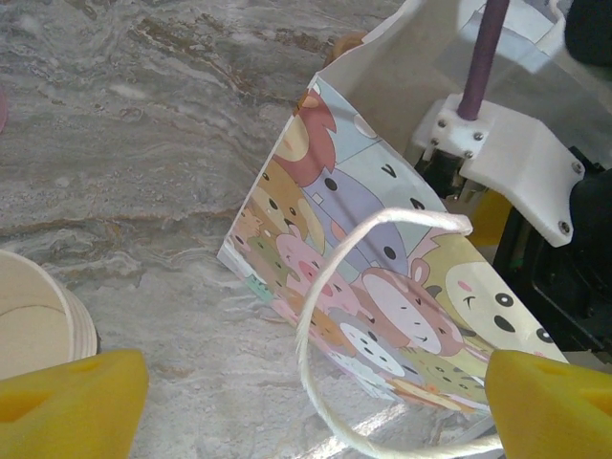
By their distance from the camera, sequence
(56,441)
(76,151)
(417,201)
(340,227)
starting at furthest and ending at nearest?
(76,151), (340,227), (417,201), (56,441)

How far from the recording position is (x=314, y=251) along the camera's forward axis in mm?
216

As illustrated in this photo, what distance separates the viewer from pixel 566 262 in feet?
0.50

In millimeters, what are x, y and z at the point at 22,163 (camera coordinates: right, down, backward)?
(-256, -59, -329)

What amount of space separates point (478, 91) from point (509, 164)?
3.5 centimetres

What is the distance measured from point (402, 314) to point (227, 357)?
205 mm

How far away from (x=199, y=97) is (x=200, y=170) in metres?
0.09

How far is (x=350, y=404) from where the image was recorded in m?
0.36

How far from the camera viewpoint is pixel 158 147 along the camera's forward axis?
1.229ft

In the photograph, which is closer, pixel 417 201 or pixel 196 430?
pixel 417 201

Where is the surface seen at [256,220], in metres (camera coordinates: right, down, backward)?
(-0.035, -0.006, -0.245)

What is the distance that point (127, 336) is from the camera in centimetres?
31.8

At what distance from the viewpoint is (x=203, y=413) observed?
1.050 ft

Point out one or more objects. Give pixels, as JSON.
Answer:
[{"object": "white string handle", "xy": [304, 337]}]

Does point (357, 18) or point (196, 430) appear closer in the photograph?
point (196, 430)

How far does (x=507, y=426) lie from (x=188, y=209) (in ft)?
1.09

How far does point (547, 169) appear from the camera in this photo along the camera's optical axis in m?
0.16

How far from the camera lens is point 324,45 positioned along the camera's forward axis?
48.9cm
